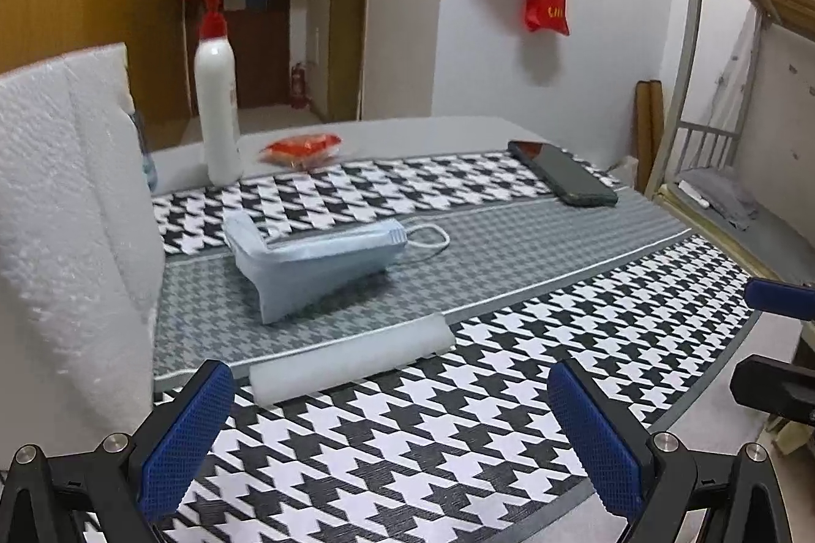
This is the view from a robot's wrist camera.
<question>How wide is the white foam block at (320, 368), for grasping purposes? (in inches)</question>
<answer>0.9 inches</answer>
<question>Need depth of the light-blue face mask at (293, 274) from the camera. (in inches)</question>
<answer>7.7 inches</answer>
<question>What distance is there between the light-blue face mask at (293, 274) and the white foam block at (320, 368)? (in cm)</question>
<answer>5.1 centimeters</answer>
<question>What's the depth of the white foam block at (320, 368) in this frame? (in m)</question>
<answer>0.179 meters</answer>
